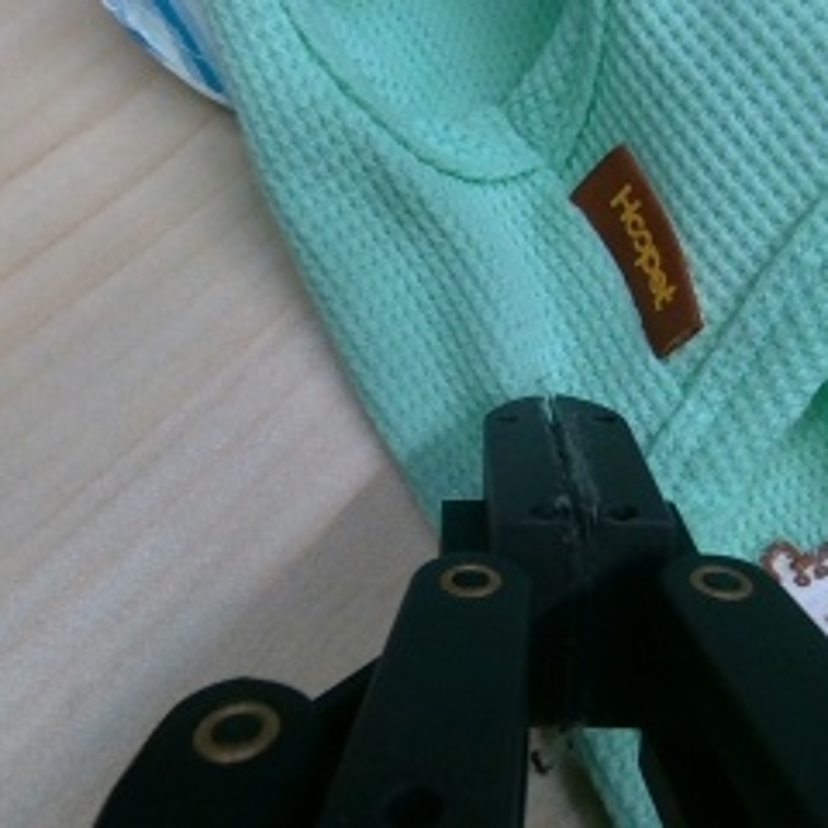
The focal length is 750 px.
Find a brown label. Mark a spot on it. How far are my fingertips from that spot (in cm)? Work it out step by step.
Where the fingertips would meet: pixel (547, 464), depth ≈ 11.4 cm
Brown label: pixel (619, 198), depth ≈ 11.1 cm
Ahead = object depth - fingertip depth = 11.1 - 11.4 = -0.3 cm
Right of the fingertips ≈ 1.1 cm
Down from the fingertips ≈ -3.9 cm
Distance = sqrt(ahead^2 + right^2 + down^2) = sqrt((-0.3)^2 + 1.1^2 + (-3.9)^2) = 4.1 cm
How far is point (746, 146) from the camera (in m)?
0.111
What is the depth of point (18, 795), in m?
0.096
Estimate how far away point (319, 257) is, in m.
0.100
